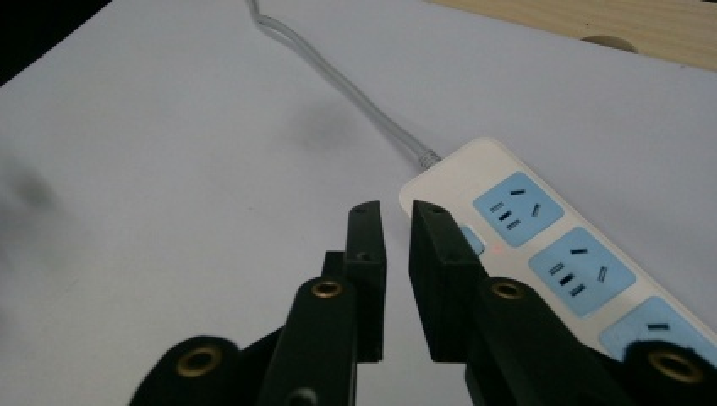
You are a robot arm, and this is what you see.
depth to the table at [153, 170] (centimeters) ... 32
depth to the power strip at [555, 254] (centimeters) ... 18
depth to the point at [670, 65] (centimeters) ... 24
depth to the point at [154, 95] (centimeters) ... 37
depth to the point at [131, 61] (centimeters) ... 41
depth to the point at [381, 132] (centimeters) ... 27
